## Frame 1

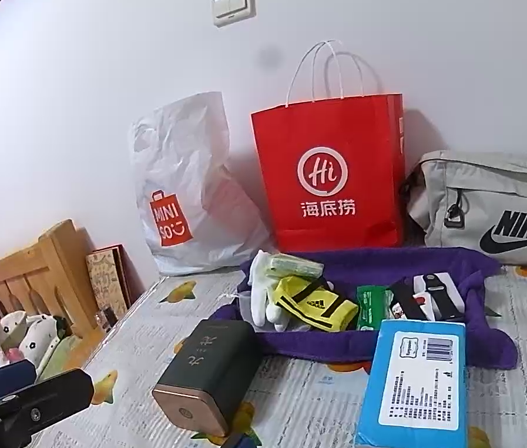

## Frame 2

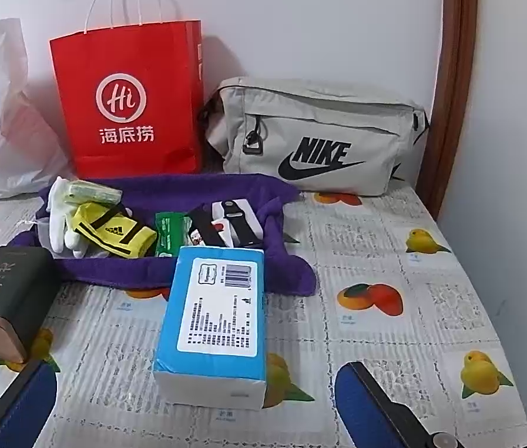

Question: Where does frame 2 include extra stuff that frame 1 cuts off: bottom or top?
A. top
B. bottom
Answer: B

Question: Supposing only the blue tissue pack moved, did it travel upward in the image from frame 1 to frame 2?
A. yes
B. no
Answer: A

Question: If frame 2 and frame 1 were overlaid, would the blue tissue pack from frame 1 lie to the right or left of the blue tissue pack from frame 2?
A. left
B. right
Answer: B

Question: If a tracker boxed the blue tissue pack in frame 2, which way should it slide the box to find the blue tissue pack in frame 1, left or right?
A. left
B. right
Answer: B

